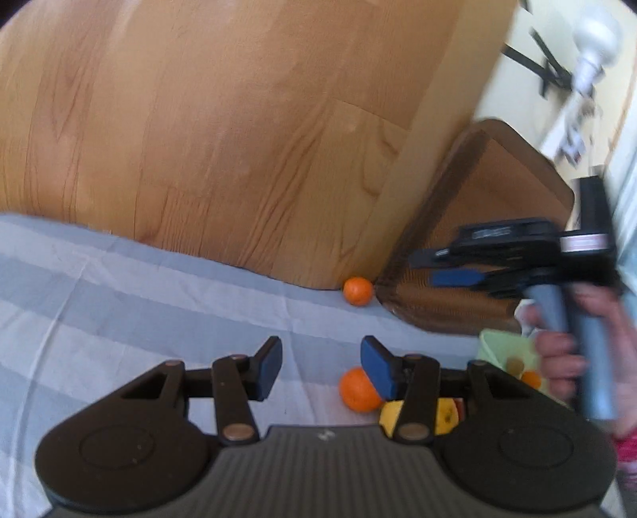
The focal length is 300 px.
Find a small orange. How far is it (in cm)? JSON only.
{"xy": [358, 291], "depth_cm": 37.5}
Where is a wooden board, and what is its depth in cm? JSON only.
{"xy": [219, 140], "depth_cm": 26.7}
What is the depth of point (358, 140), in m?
0.294
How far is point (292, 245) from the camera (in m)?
0.347
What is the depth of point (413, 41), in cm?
24.0
